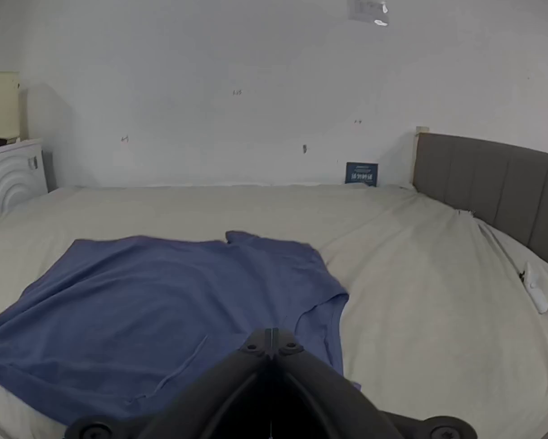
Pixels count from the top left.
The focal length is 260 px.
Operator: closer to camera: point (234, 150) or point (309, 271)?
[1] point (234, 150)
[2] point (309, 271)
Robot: 2
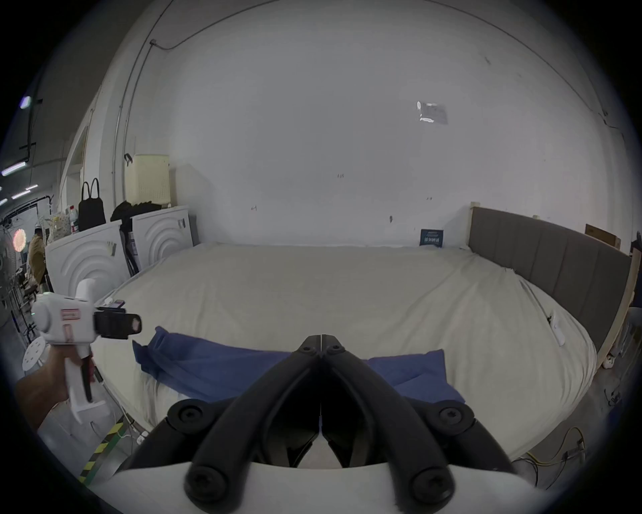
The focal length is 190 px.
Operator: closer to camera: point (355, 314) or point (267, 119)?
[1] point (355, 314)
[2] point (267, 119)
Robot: 1
